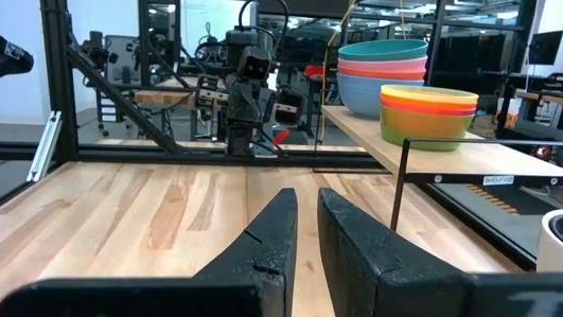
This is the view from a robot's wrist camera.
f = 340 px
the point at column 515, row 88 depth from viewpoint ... 2.90 meters
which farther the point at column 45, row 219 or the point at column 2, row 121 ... the point at column 2, row 121
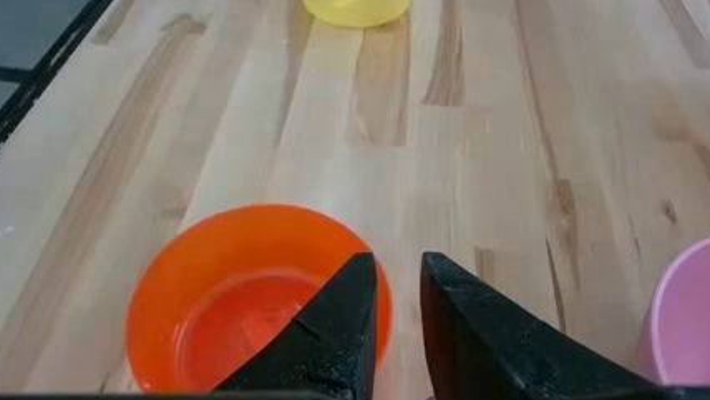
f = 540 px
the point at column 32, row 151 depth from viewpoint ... 0.36 meters
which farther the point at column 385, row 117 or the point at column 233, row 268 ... the point at column 385, row 117
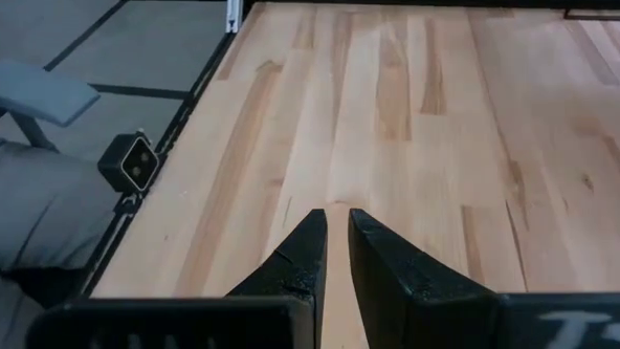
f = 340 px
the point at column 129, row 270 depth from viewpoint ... 0.31 meters
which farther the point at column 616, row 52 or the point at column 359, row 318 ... the point at column 616, row 52
